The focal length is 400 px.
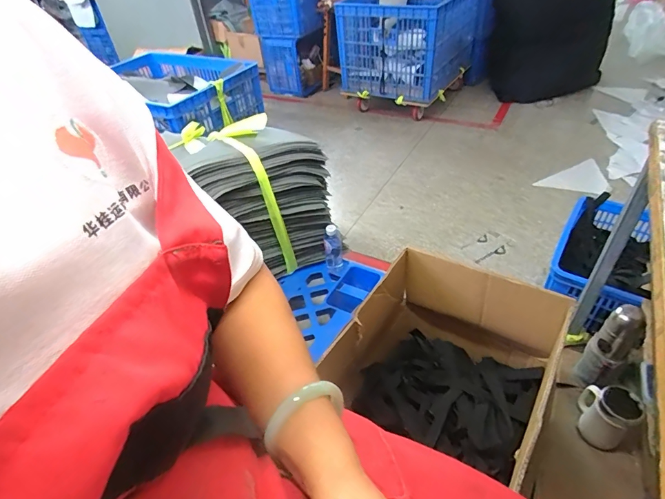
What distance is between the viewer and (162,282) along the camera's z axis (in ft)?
0.641

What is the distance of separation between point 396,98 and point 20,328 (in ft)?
7.813

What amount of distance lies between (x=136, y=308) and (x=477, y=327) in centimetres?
86.2

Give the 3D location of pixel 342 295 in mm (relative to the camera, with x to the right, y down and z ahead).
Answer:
(32, 149, 1288)

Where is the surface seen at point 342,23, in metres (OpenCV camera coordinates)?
(0.058, -1.254, 2.195)

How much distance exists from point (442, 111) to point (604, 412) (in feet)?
6.614

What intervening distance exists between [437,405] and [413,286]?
0.268 m

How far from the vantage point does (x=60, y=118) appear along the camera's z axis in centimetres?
17.2

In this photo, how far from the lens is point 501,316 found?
2.612 feet

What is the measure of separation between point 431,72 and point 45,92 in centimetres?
228.0

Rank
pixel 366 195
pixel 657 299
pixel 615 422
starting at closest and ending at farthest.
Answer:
pixel 657 299 → pixel 615 422 → pixel 366 195

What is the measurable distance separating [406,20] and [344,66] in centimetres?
44.4

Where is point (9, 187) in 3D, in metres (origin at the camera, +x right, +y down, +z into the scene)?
(-0.125, -0.024, 0.154)

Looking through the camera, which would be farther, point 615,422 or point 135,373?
point 615,422

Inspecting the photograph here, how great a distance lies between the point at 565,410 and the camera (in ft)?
2.913

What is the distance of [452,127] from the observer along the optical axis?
239.8cm

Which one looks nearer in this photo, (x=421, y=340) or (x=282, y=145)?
(x=421, y=340)

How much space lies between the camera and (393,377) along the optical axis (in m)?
0.954

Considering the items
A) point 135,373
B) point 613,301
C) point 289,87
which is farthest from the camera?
point 289,87

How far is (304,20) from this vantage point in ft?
8.371

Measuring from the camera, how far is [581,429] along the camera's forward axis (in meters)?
0.850

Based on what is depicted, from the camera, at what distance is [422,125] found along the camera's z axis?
247.8 centimetres
